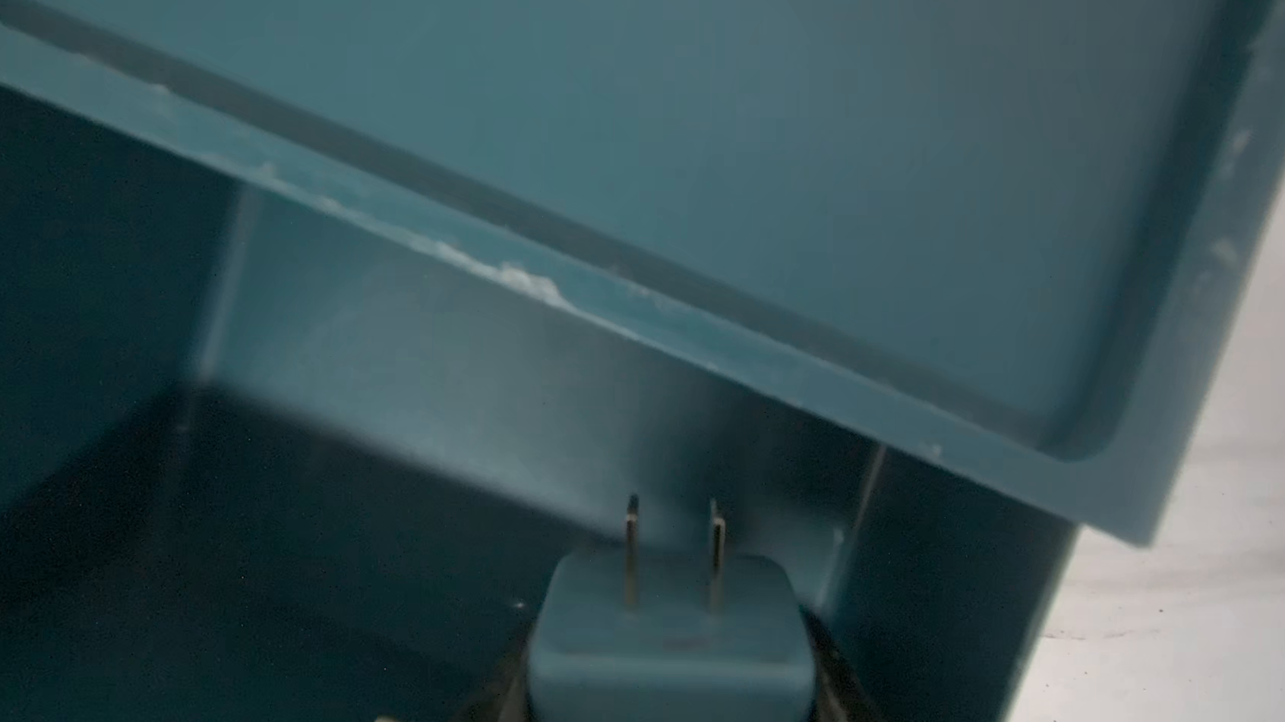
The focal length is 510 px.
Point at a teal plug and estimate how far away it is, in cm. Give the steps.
Pixel: (669, 666)
Endpoints: (528, 654), (812, 654)
Apparent size = 812 - 528 = 284 px
Physical size ≈ 4.0 cm
Depth = focal length × physical size / apparent size = 510 × 4.0 / 284 = 7.2 cm
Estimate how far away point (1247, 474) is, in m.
0.30
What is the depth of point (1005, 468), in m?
0.06
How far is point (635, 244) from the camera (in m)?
0.07
